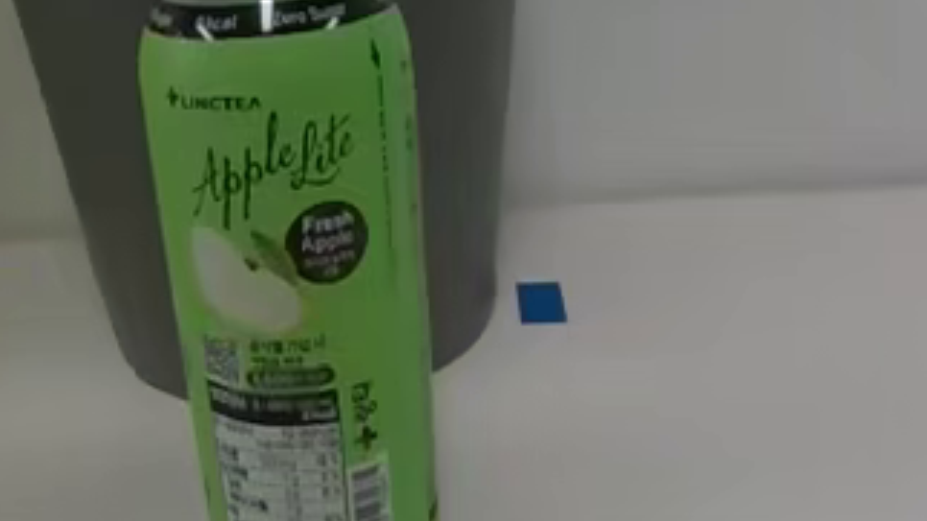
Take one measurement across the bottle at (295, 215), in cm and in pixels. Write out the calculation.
Actual size ≈ 5.9 cm
Edge pixels: (162, 224), (417, 208)
Size in the image = √((417 − 162)² + (224 − 208)²) = 256 px
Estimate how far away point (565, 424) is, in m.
0.386
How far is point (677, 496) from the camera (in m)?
0.345
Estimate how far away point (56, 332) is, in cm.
47.7
